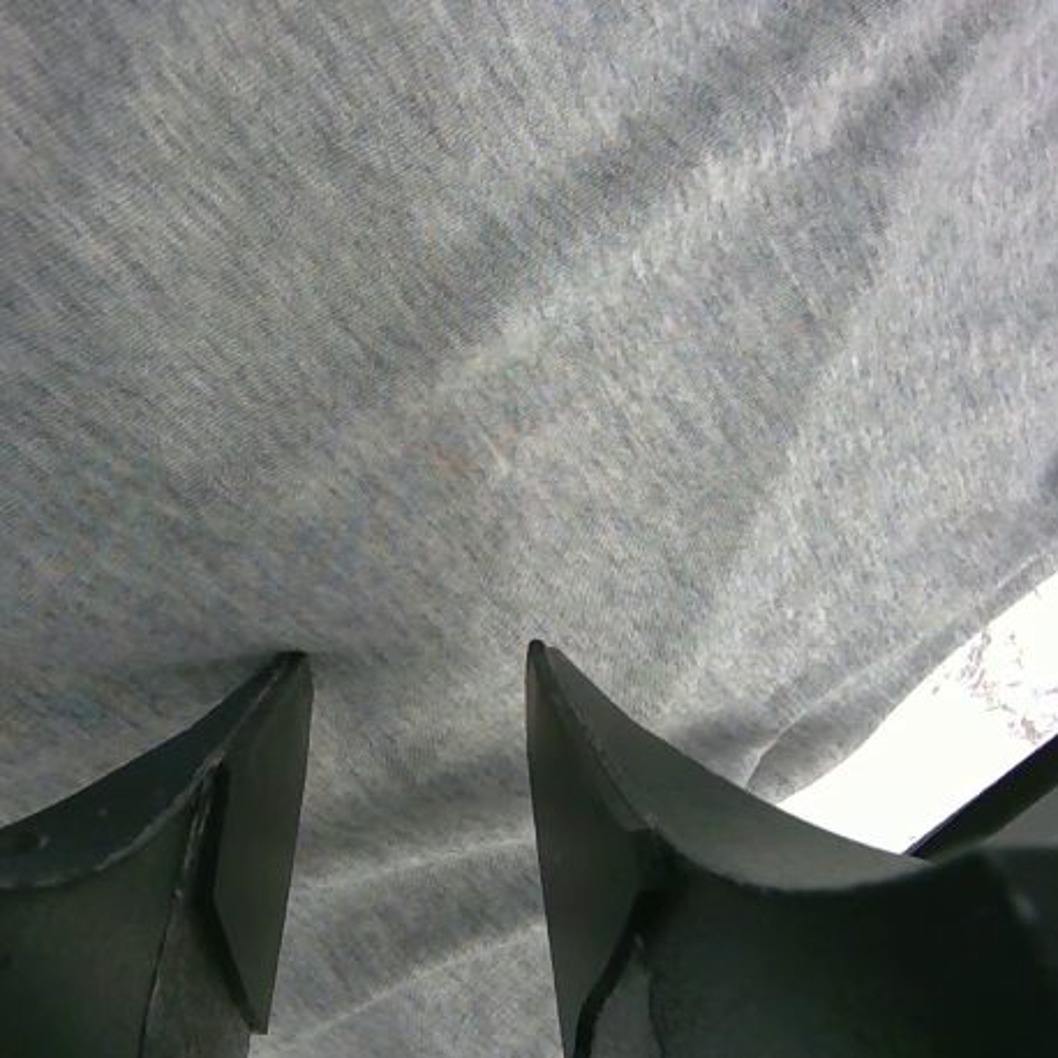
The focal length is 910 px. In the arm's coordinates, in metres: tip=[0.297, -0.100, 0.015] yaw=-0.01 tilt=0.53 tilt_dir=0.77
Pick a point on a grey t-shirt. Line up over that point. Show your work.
Grey t-shirt: at (137, 347)
Going straight down, the gripper lands at: (391, 645)
Gap right in the picture ≈ -0.034 m
Gap up in the picture ≈ 0.057 m
Picture right, in the arm's axes = (cos(yaw), sin(yaw)) = (cos(-0.01), sin(-0.01)) = (1.000, -0.010)
Picture up, in the arm's axes = (-sin(yaw), cos(yaw)) = (0.010, 1.000)
Move = gap right · picture right + gap up · picture up = -0.034 · (1.000, -0.010) + 0.057 · (0.010, 1.000) = (-0.033, 0.057) m
Target = tip + move = (0.297, -0.100) + (-0.033, 0.057) = (0.264, -0.043) m
Distance to move = √((-0.033)² + 0.057²) = 0.066 m
Already lined up (within 0.02 m)? 0.066 ≥ 0.02, so no
